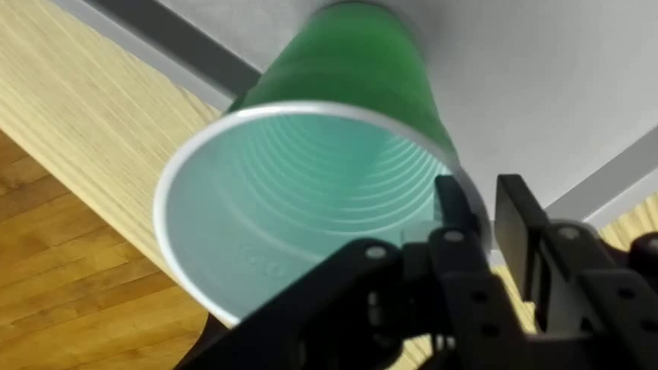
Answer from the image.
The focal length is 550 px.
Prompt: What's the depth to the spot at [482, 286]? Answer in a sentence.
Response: Looking through the camera, the spot at [482, 286] is about 4 inches away.

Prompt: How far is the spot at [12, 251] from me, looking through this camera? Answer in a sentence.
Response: From the viewpoint of this photo, the spot at [12, 251] is 59 inches away.

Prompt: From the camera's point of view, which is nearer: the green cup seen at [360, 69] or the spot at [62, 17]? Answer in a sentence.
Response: From the camera's viewpoint, the closer of the green cup seen at [360, 69] and the spot at [62, 17] is the green cup seen at [360, 69].

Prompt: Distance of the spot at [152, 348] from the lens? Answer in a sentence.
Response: Along the camera's viewing axis, the spot at [152, 348] is 67 inches out.

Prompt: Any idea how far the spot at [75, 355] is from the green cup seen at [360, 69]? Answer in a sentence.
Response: A string stretched from the spot at [75, 355] to the green cup seen at [360, 69] would measure 73 inches.

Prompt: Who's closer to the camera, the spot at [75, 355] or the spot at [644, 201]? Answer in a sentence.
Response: Out of the spot at [75, 355] and the spot at [644, 201], closest to the camera is the spot at [644, 201].

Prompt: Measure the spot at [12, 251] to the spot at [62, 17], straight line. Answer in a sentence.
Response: A straight line from the spot at [12, 251] to the spot at [62, 17] would be 57 inches long.

